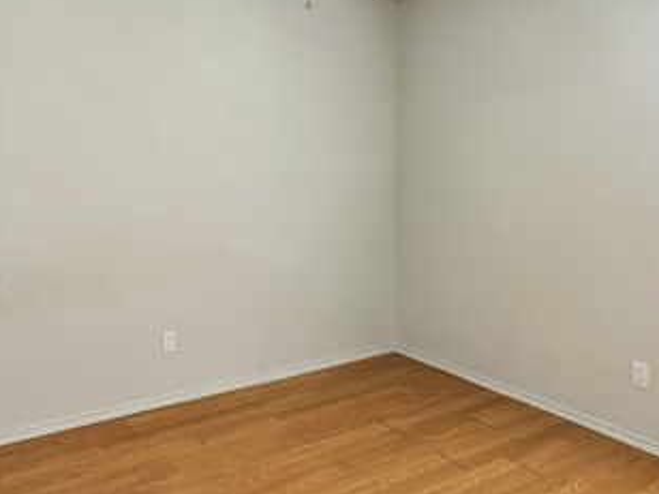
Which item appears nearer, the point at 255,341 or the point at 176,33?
the point at 176,33

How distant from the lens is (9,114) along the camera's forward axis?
280 centimetres

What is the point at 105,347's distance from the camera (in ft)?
10.7

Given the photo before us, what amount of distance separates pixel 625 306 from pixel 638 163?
71cm

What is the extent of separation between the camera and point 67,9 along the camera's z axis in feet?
9.44

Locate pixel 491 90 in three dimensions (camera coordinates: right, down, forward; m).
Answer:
(0.98, -0.96, 3.60)

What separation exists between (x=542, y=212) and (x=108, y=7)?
2.63 m

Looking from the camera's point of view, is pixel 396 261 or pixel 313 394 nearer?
pixel 313 394

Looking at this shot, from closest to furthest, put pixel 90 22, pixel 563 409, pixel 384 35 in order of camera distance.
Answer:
pixel 90 22 < pixel 563 409 < pixel 384 35

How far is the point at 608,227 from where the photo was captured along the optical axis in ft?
10.3

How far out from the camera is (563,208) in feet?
10.9

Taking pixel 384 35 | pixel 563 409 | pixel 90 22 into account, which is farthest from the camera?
pixel 384 35

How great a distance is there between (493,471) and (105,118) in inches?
101

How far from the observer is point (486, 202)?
3.72 meters

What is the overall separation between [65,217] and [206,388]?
4.35ft

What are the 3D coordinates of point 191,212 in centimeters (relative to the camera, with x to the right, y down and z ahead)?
(-81, -21, 347)

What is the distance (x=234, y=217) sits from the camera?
364 cm

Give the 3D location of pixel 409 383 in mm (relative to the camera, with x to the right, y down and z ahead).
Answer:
(490, 827, 3912)

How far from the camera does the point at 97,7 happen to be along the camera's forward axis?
2.96 m

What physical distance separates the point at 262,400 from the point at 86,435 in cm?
96

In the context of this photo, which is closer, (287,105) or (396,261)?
(287,105)

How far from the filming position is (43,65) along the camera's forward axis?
285 centimetres

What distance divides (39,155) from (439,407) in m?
2.56
